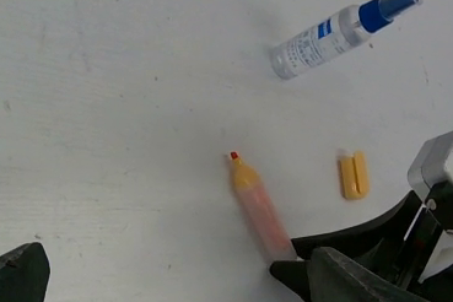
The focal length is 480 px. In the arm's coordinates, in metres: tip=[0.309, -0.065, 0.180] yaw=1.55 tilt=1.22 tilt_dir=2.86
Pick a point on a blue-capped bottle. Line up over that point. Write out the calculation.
Blue-capped bottle: at (351, 26)
Spot straight below the gripper: (21, 287)
Gap right in the image ≈ 0.201 m
Gap up in the image ≈ 0.201 m
Image right, in the arm's axes = (cos(yaw), sin(yaw)) = (cos(1.55), sin(1.55)) = (0.021, 1.000)
Image up, in the arm's axes = (-sin(yaw), cos(yaw)) = (-1.000, 0.021)
Move = gap right * image right + gap up * image up = 0.201 * (0.021, 1.000) + 0.201 * (-1.000, 0.021) = (-0.197, 0.205) m
Target = tip + move = (0.309, -0.065) + (-0.197, 0.205) = (0.112, 0.140) m
Length of the move = sqrt((-0.197)^2 + 0.205^2) = 0.284 m
Lined up before the move (within 0.02 m)? 0.284 >= 0.02, so no
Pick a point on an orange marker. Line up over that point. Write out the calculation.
Orange marker: at (249, 190)
Spot straight below the gripper: (21, 287)
Gap right in the image ≈ 0.167 m
Gap up in the image ≈ 0.083 m
Image right, in the arm's axes = (cos(yaw), sin(yaw)) = (cos(1.55), sin(1.55)) = (0.021, 1.000)
Image up, in the arm's axes = (-sin(yaw), cos(yaw)) = (-1.000, 0.021)
Move = gap right * image right + gap up * image up = 0.167 * (0.021, 1.000) + 0.083 * (-1.000, 0.021) = (-0.079, 0.169) m
Target = tip + move = (0.309, -0.065) + (-0.079, 0.169) = (0.230, 0.104) m
Length of the move = sqrt((-0.079)^2 + 0.169^2) = 0.187 m
Lined up before the move (within 0.02 m)? 0.187 >= 0.02, so no
